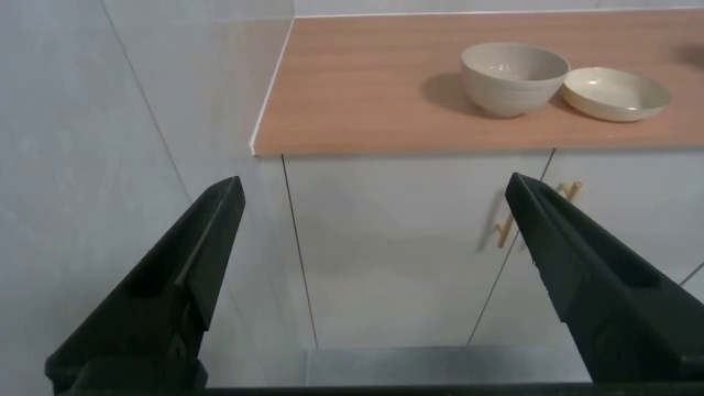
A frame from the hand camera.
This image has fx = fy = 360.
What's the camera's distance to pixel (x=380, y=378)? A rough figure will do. I'd estimate 0.98 metres.
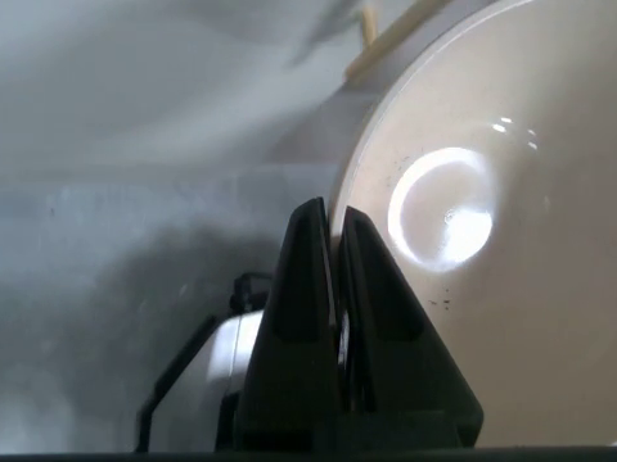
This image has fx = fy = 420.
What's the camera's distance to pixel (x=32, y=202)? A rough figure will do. I'd estimate 0.66 metres.
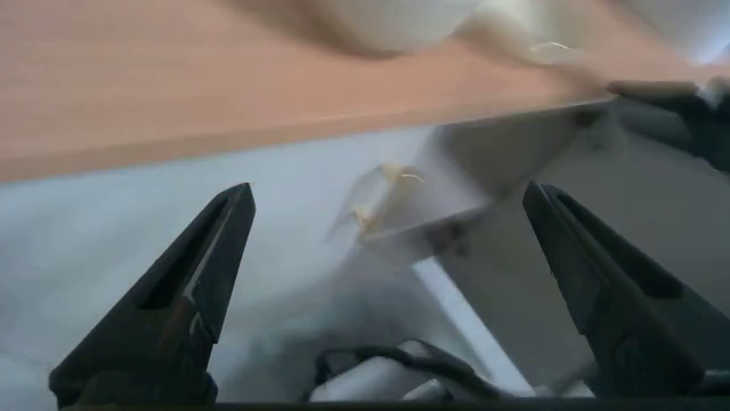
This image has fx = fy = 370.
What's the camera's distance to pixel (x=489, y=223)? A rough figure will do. I'd estimate 0.83 metres.
